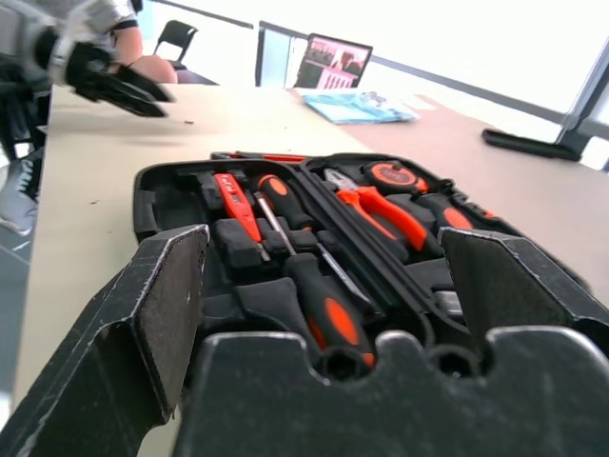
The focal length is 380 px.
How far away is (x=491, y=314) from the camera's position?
7.8cm

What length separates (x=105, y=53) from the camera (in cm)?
42.7

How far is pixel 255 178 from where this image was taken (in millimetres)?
350

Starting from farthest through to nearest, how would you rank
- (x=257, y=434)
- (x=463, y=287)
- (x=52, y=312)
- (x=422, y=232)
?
(x=422, y=232), (x=52, y=312), (x=463, y=287), (x=257, y=434)

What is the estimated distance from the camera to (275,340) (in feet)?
0.174

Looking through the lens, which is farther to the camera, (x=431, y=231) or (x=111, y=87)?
(x=111, y=87)

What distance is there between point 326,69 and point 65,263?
1.039 metres

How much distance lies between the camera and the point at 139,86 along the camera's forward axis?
462 mm

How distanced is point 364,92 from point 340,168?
410 millimetres

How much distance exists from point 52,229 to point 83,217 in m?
0.024

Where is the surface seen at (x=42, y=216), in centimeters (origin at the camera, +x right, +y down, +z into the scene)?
(-19.8, -0.7, 28.6)

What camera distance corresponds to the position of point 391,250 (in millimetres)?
266

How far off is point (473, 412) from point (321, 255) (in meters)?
0.221

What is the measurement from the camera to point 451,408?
4.3 centimetres

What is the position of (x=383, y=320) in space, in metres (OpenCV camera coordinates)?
(0.049, 0.056, 0.224)

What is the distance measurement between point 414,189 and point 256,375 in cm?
33.9

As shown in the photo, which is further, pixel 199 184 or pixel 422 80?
pixel 422 80

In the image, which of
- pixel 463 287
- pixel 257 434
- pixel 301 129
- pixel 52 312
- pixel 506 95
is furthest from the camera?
pixel 506 95

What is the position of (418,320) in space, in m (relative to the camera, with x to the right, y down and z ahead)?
(0.067, 0.054, 0.215)

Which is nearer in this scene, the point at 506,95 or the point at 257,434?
the point at 257,434

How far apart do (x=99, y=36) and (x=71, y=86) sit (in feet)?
0.222

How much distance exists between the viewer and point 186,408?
44 mm

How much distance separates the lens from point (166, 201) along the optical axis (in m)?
0.310
